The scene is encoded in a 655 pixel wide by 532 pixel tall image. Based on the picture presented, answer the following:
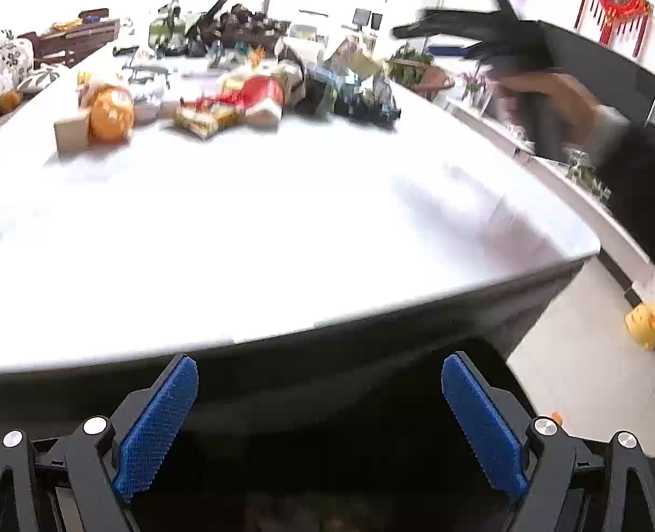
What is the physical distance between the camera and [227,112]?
0.31 meters

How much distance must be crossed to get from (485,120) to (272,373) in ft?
10.39

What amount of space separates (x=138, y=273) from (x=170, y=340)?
0.05 m

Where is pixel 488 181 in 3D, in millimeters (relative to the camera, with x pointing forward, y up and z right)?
(367, 104, 197)

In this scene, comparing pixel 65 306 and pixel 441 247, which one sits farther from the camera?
pixel 441 247

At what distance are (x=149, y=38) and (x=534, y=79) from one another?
0.86 metres

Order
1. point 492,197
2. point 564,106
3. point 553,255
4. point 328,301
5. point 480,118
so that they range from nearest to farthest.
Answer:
point 328,301
point 564,106
point 553,255
point 492,197
point 480,118

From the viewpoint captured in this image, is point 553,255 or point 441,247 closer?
point 441,247

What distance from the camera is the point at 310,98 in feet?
1.26

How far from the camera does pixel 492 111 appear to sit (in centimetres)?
263.9

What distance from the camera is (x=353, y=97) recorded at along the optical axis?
406mm

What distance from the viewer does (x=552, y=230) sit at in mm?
319

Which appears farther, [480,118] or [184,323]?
[480,118]

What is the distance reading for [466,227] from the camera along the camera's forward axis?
263mm

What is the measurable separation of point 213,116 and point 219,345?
0.820 ft

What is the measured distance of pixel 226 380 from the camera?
6.48 inches

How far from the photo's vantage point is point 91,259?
0.15 metres

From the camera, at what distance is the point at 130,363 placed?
0.407 ft

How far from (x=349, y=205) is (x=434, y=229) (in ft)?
0.22

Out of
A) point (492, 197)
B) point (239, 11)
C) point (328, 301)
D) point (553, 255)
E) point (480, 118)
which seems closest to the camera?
point (328, 301)

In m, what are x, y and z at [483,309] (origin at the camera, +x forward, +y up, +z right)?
(0.240, -0.034, 0.122)

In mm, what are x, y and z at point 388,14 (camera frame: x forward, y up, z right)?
(2998, 2889, 717)

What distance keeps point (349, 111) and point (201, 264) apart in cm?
33.9
